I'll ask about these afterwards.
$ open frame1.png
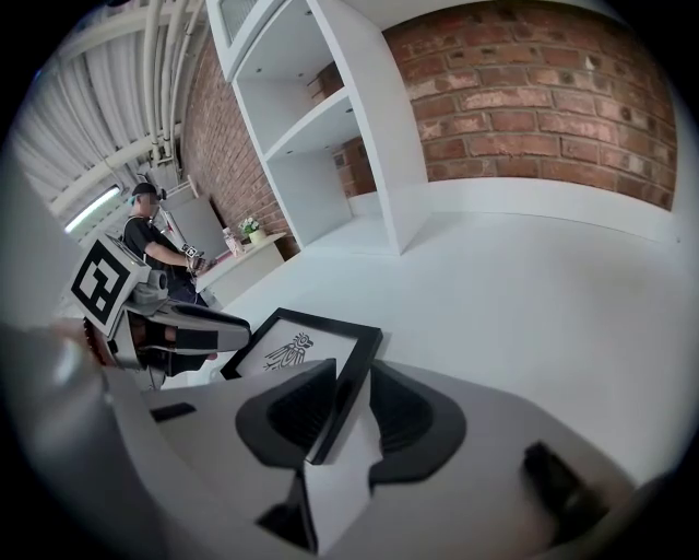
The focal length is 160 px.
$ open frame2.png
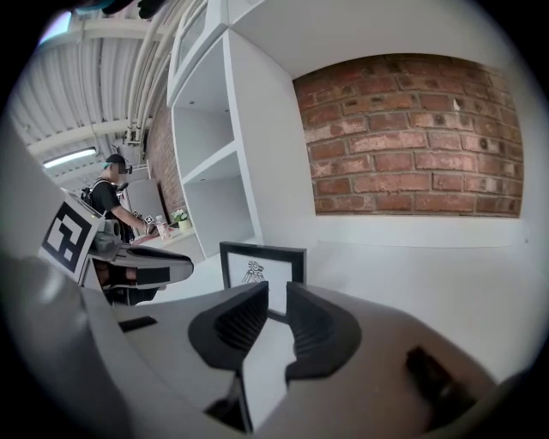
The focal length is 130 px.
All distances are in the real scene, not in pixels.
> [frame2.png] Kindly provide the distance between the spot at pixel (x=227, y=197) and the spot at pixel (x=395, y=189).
0.532m
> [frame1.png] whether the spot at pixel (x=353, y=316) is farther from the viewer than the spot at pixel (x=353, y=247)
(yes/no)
No
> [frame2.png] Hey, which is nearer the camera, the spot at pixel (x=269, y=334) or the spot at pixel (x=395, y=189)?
The spot at pixel (x=269, y=334)
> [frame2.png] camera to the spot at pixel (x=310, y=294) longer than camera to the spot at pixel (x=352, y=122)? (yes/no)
No
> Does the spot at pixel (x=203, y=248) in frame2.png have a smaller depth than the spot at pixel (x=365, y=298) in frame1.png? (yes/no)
No
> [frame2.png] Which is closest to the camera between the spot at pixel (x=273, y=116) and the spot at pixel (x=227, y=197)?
The spot at pixel (x=273, y=116)
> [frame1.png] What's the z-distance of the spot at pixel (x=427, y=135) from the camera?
0.339m
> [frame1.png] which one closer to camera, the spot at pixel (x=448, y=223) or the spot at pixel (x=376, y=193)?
The spot at pixel (x=448, y=223)
